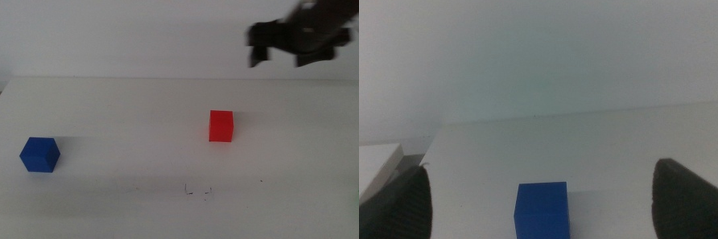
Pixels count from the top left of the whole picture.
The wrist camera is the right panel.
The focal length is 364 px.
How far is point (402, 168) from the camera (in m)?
0.59
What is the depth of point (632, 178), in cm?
45.5
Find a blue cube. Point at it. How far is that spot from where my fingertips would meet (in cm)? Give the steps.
Where the fingertips would meet: at (541, 190), depth ≈ 11.9 cm
Blue cube: at (542, 210), depth ≈ 34.0 cm
Ahead = object depth - fingertip depth = 34.0 - 11.9 = 22.1 cm
Right of the fingertips ≈ 0.9 cm
Down from the fingertips ≈ 7.6 cm
Straight-line distance = sqrt(ahead^2 + right^2 + down^2) = sqrt(22.1^2 + 0.9^2 + 7.6^2) = 23.4 cm
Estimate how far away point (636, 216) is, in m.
0.39
